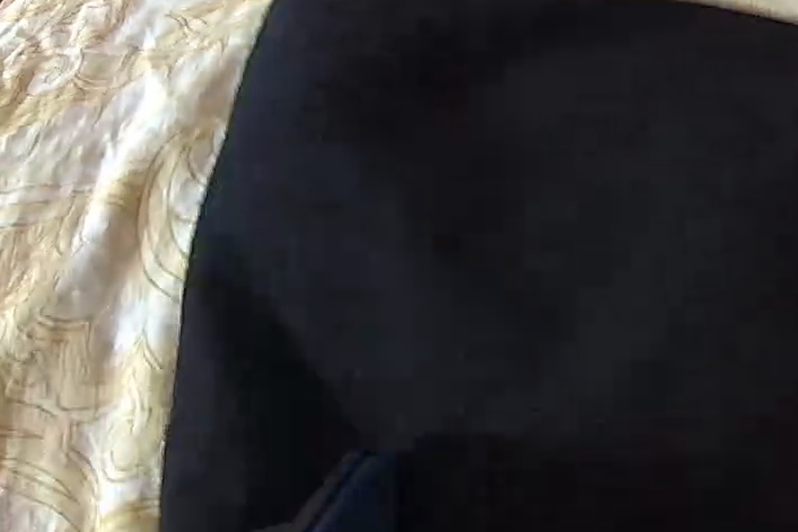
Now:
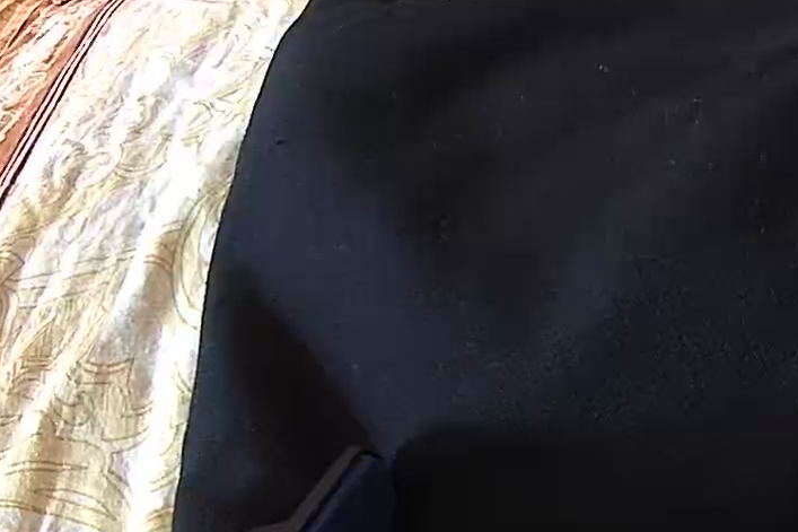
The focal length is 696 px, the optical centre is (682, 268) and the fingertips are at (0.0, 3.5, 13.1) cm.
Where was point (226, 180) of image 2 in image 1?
[203, 123]
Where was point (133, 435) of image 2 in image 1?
[94, 406]
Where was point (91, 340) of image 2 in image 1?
[45, 287]
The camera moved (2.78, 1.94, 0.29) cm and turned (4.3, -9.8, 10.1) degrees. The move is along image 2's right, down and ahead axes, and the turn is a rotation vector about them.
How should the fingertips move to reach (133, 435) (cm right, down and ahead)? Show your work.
Match in image 1: (94, 406)
Lens distortion: large, but it has little effect on this depth
Without the rotation = (94, 406) rotated by (-4.3, 9.8, -10.1) degrees = (297, 525)
Parallax in x = 297 - 133 = 164 px
Pixels from centre = 297 - 682 = -385 px
Depth = (focal length * move right - pixels from centre * move ahead) / parallax = (696 * 2.78 - (-385) * 0.29) / 164 = (1934.88 - (-111.65)) / 164 = 2046.53 / 164 = 12.5 cm
Right of the camera ≈ -13.2 cm
Down from the camera ≈ 4.0 cm
Offset = (right, down, depth) - fingertips = (-13.2, 4.0, 12.5) - (0.0, 3.5, 13.1) = (-13.2, 0.5, -0.6) cm
Is that point where the fingertips would close? no
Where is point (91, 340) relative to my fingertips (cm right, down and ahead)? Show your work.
Match in image 1: (45, 287)
Lens distortion: large, but it has little effect on this depth
Without the rotation = (45, 287) rotated by (-4.3, 9.8, -10.1) degrees = (246, 423)
Parallax in x = 246 - 91 = 155 px
Pixels from centre = 246 - 682 = -436 px
Depth = (focal length * move right - pixels from centre * move ahead) / parallax = (696 * 2.78 - (-436) * 0.29) / 155 = (1934.88 - (-126.44)) / 155 = 2061.32 / 155 = 13.3 cm
Right of the camera ≈ -15.6 cm
Down from the camera ≈ 1.9 cm
Offset = (right, down, depth) - fingertips = (-15.6, 1.9, 13.3) - (0.0, 3.5, 13.1) = (-15.6, -1.6, 0.2) cm
Is that point where the fingertips would close? no
